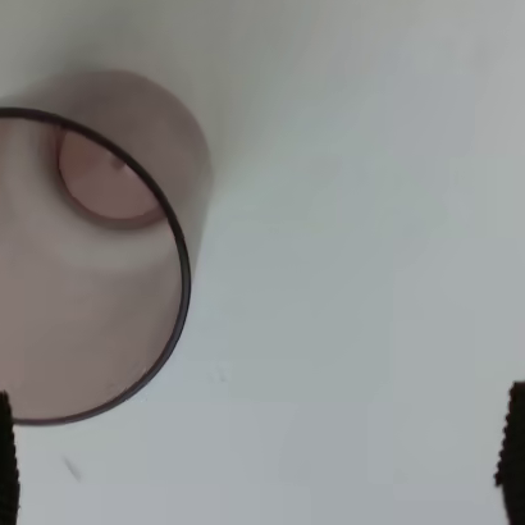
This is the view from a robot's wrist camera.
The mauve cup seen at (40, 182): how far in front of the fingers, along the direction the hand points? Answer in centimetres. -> 14.9 cm
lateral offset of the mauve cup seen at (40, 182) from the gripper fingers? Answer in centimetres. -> Left 7.0 cm
